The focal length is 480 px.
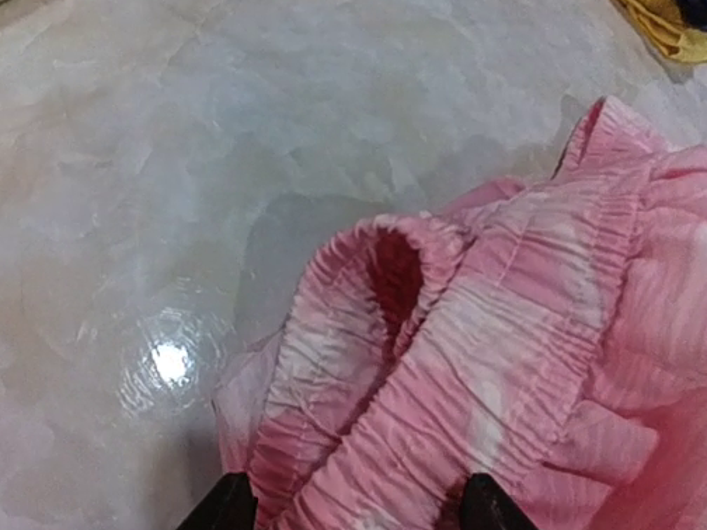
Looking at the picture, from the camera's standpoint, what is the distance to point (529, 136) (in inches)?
8.28

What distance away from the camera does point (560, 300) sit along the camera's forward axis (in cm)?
9.8

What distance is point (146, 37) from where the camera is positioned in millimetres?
161

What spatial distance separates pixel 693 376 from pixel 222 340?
0.123m

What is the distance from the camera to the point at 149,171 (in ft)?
0.474

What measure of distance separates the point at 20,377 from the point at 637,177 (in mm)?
180

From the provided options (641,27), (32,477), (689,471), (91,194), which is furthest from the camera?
(641,27)

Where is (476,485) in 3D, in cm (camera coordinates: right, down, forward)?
(2.4, 4.3, 8.4)

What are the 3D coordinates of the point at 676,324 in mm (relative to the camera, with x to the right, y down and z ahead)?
(68, 13, 84)

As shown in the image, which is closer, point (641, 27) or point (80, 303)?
point (80, 303)

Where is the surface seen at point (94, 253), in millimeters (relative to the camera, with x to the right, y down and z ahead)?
(-79, -3, 131)

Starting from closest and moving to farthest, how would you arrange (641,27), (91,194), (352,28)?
(91,194) → (352,28) → (641,27)

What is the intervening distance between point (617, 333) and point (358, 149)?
115mm

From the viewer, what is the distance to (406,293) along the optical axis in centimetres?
11.1

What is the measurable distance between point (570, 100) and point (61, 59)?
24.8cm

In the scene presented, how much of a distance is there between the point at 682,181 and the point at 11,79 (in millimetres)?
220

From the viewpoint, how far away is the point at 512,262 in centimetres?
10.5

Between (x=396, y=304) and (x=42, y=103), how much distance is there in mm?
140

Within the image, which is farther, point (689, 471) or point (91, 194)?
point (91, 194)

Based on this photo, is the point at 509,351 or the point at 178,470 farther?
the point at 178,470

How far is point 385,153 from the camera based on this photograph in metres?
0.178

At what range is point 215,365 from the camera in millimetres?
133

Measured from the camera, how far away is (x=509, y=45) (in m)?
0.233
